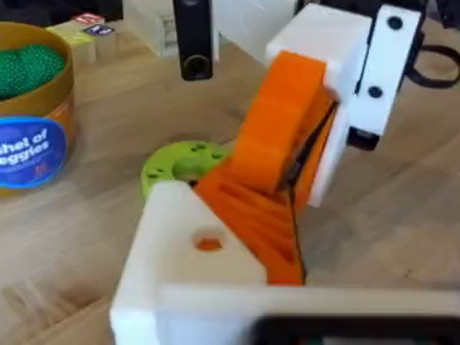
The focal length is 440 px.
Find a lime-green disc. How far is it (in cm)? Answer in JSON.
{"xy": [182, 165], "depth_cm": 41.3}
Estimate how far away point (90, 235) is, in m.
0.353
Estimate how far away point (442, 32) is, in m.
0.800
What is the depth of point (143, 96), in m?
0.521
